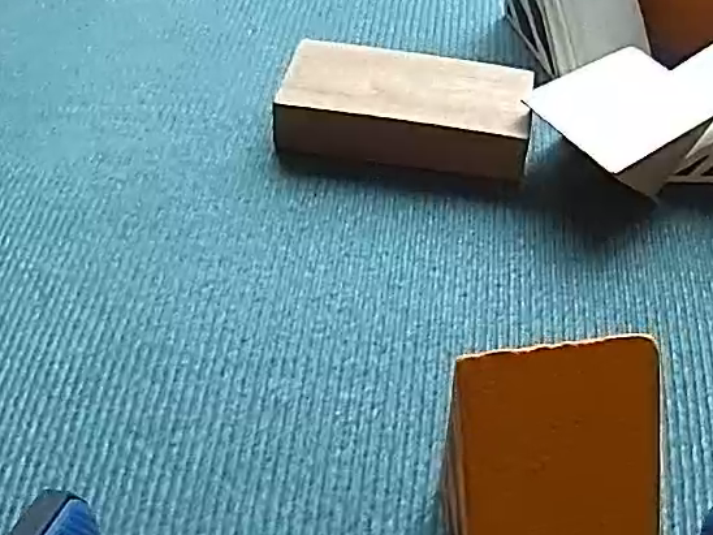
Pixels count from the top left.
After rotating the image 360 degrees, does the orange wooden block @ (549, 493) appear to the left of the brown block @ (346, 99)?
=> no
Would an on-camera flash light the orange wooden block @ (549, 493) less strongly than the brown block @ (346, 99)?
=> no
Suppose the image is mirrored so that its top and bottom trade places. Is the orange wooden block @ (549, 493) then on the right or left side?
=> right
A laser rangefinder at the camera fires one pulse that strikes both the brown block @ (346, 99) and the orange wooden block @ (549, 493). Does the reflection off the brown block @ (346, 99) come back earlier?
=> no
